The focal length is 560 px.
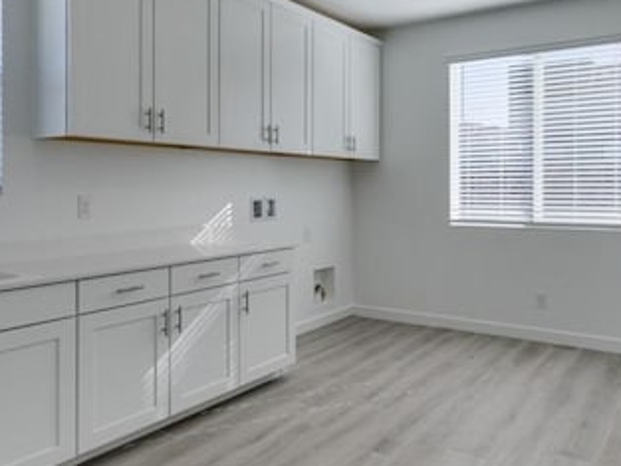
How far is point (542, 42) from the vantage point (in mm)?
4225

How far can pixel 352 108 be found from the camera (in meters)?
4.78

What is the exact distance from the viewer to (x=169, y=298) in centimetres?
299

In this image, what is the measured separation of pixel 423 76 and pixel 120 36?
2.87 m

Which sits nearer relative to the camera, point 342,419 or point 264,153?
point 342,419

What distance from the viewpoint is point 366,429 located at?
3.06 metres

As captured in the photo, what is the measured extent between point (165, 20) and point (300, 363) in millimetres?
2441

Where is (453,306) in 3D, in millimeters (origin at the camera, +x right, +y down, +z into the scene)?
(1262, 623, 4914)

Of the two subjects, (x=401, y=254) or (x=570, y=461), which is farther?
(x=401, y=254)

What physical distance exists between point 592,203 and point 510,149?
0.78 metres

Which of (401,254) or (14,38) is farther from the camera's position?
(401,254)

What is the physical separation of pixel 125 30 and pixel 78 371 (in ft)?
5.51

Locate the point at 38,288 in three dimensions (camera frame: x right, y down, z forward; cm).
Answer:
(-110, 21, 247)

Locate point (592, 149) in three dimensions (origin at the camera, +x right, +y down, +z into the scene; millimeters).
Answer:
(2176, -644, 4107)

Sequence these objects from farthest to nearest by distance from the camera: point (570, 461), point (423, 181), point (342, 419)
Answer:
1. point (423, 181)
2. point (342, 419)
3. point (570, 461)

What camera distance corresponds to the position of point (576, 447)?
2777 millimetres

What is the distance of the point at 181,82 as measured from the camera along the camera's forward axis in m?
3.26

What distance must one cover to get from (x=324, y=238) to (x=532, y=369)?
2074mm

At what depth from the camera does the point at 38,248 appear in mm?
3013

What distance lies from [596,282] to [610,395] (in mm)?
1075

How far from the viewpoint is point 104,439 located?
2.75 m

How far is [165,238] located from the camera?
12.2 ft

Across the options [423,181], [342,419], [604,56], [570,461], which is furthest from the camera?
[423,181]
